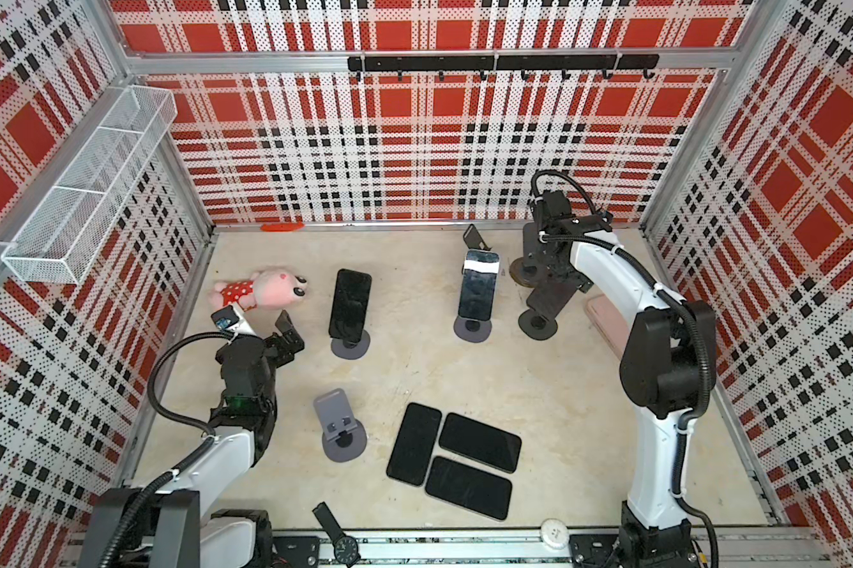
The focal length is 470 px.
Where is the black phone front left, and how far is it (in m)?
(417, 429), 0.883 m
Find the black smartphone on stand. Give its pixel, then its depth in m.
(485, 492), 0.819 m
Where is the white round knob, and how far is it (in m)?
(555, 533), 0.766 m
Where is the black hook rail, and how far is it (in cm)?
(523, 63), 89.3 cm
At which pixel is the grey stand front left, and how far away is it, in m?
(343, 441), 0.873 m
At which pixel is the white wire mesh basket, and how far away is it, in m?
(59, 242), 0.693 m
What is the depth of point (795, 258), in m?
0.805
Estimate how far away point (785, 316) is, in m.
0.830
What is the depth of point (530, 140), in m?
1.095
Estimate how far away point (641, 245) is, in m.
1.207
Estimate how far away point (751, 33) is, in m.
0.861
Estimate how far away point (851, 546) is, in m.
0.714
